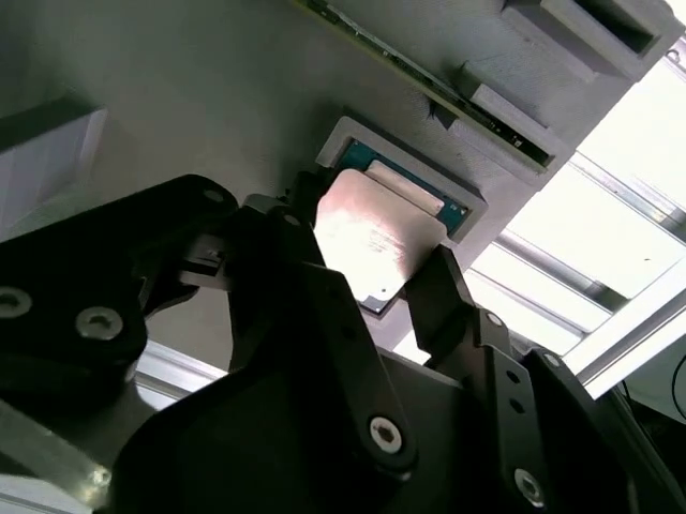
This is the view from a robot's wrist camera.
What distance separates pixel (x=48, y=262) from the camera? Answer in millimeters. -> About 69 mm from the camera.
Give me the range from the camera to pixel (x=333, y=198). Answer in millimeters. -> The depth is 136 mm.
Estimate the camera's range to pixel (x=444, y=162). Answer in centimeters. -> About 14.6 cm.
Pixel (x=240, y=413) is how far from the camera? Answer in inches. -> 2.5 in from the camera.
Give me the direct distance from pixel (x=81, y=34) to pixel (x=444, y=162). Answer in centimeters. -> ~12.1 cm
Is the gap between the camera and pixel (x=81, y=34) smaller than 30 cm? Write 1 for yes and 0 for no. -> 1
